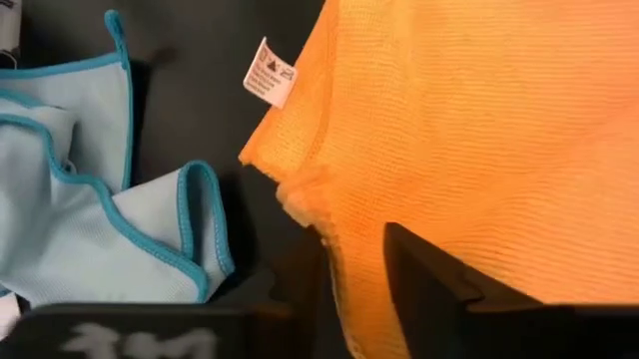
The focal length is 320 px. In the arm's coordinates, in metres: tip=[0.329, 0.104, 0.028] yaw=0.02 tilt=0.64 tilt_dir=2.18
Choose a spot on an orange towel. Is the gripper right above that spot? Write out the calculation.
Orange towel: at (453, 130)
Where the gripper would land: (362, 236)
Offset right in the picture ~ 0.034 m
Offset up in the picture ~ 0.040 m
Picture right, in the arm's axes = (cos(yaw), sin(yaw)) = (cos(0.02), sin(0.02)) = (1.000, 0.020)
Picture up, in the arm's axes = (-sin(yaw), cos(yaw)) = (-0.020, 1.000)
Move = offset right * picture right + offset up * picture up = 0.034 * (1.000, 0.020) + 0.040 * (-0.020, 1.000) = (0.033, 0.041) m
New position = tip + move = (0.329, 0.104) + (0.033, 0.041) = (0.362, 0.145) m
Length of the move = sqrt(0.033**2 + 0.041**2) = 0.053 m
Lined up (within 0.02 m)? 0.053 >= 0.02, so no
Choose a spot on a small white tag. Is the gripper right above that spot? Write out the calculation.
Small white tag: at (272, 75)
Where the gripper would land: (362, 236)
Offset right in the picture ~ -0.039 m
Offset up in the picture ~ 0.071 m
Picture right, in the arm's axes = (cos(yaw), sin(yaw)) = (cos(0.02), sin(0.02)) = (1.000, 0.020)
Picture up, in the arm's axes = (-sin(yaw), cos(yaw)) = (-0.020, 1.000)
Move = offset right * picture right + offset up * picture up = -0.039 * (1.000, 0.020) + 0.071 * (-0.020, 1.000) = (-0.040, 0.070) m
New position = tip + move = (0.329, 0.104) + (-0.040, 0.070) = (0.289, 0.174) m
Length of the move = sqrt((-0.040)**2 + 0.070**2) = 0.081 m
Lined up (within 0.02 m)? 0.081 >= 0.02, so no
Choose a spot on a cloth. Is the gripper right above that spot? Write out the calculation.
Cloth: at (107, 242)
Where the gripper would land: (362, 236)
Offset right in the picture ~ -0.130 m
Offset up in the picture ~ -0.003 m
Picture right, in the arm's axes = (cos(yaw), sin(yaw)) = (cos(0.02), sin(0.02)) = (1.000, 0.020)
Picture up, in the arm's axes = (-sin(yaw), cos(yaw)) = (-0.020, 1.000)
Move = offset right * picture right + offset up * picture up = -0.130 * (1.000, 0.020) + (-0.003) * (-0.020, 1.000) = (-0.130, -0.006) m
New position = tip + move = (0.329, 0.104) + (-0.130, -0.006) = (0.199, 0.098) m
Length of the move = sqrt((-0.130)**2 + (-0.006)**2) = 0.130 m
Lined up (within 0.02 m)? 0.130 >= 0.02, so no
